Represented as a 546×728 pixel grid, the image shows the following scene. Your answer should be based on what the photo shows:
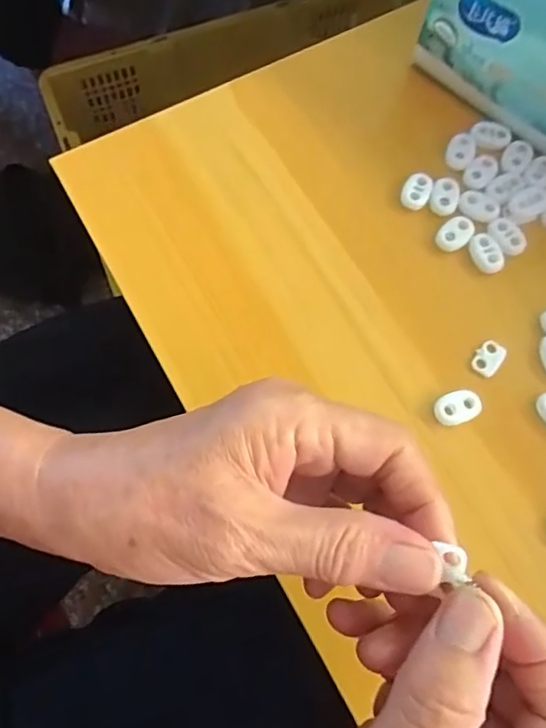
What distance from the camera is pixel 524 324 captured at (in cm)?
30.0

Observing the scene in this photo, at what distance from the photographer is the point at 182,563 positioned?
175mm

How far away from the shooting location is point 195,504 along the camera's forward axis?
6.87 inches

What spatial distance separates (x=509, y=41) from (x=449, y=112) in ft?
0.16

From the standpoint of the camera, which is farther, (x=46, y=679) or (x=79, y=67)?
(x=79, y=67)

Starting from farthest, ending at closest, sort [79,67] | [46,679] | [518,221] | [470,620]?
[79,67], [46,679], [518,221], [470,620]

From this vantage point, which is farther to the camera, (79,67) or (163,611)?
(79,67)

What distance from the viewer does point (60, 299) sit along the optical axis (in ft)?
2.83

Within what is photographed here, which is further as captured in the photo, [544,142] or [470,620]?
[544,142]

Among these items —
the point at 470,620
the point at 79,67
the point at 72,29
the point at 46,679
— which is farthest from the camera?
the point at 72,29

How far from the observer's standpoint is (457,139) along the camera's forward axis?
32.7cm

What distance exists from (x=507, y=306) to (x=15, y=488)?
0.24 m

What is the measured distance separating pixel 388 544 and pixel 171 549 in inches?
2.58

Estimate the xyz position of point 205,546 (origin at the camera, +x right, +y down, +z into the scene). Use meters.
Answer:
(-0.020, 0.053, 0.171)

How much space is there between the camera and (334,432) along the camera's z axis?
18.8 centimetres

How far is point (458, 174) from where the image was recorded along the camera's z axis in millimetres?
326

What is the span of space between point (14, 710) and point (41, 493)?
0.24 meters

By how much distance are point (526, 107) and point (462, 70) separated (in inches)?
1.67

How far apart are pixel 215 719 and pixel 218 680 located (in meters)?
0.02

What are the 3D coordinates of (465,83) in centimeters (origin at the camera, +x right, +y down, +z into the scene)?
(10.8, -15.8, 32.9)

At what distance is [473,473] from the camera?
278 millimetres

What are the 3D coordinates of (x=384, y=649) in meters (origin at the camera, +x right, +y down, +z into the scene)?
(0.035, 0.091, 0.186)

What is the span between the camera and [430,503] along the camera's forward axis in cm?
18.6
